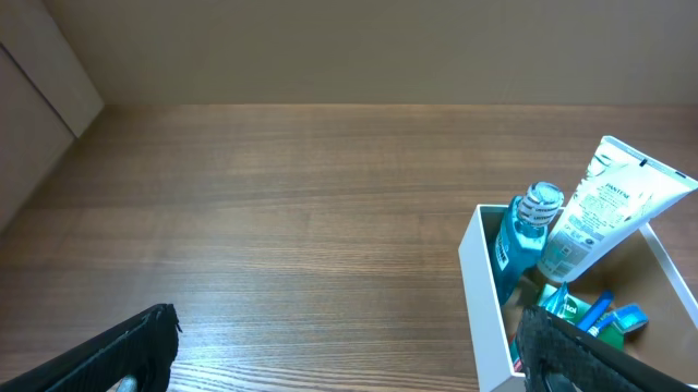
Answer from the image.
Q1. The mouthwash on the left side of the tool? True or false?
A1. false

Q2. how far in front of the tool tip is the mouthwash, along the approach
[inches] Roughly is fine. Reply in plain English.
A2. Approximately 9 in.

Q3. Estimate the camera's range to the shampoo tube. [inches] Roughly is fine. Reply in plain English.
A3. Looks like 13 in.

Q4. Compute the lateral displacement of the shampoo tube from the center of the fingertips. [inches] Roughly is fine. Reply in plain English.
A4. About 10 in to the right.

